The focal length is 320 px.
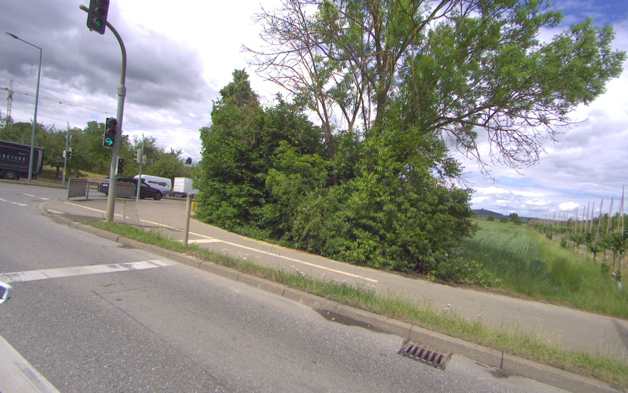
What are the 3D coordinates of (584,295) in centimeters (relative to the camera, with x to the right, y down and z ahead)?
(807, 260, 968)

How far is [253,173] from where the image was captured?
13975mm

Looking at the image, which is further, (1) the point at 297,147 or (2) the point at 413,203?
(1) the point at 297,147

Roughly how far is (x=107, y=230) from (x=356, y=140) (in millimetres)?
9833

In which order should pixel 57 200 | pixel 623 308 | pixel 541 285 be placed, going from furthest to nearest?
pixel 57 200
pixel 541 285
pixel 623 308

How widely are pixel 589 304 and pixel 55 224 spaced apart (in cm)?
1520

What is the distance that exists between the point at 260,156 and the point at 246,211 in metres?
2.66

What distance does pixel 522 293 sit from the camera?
936cm

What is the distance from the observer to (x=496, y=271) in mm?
11636

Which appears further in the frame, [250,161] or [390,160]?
[250,161]

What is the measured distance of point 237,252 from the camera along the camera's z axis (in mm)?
9119

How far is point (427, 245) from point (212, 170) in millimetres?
9852

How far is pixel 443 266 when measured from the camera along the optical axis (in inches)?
365

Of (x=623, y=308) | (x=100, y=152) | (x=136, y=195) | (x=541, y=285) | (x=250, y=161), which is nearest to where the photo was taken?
(x=623, y=308)

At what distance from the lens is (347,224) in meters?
10.7

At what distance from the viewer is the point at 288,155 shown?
38.2ft

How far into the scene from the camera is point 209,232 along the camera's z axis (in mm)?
11960

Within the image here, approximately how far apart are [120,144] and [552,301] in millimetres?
13422

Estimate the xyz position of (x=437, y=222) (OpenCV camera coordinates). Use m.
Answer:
(3.82, 0.50, 10.08)

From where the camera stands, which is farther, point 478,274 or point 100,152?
point 100,152

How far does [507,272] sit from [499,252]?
24.3 ft

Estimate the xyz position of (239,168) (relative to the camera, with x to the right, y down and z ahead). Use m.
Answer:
(-3.29, -1.53, 14.01)

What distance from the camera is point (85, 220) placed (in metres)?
9.63
